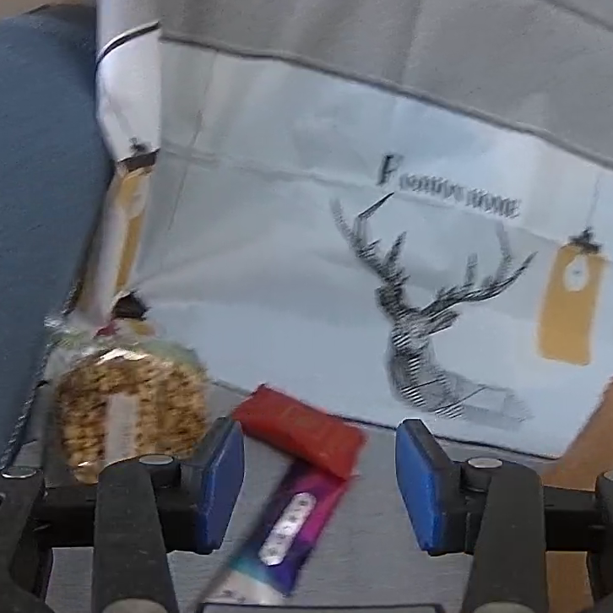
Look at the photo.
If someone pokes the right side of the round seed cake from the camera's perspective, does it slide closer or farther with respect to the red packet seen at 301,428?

Farther

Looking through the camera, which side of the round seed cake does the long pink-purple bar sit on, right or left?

Right

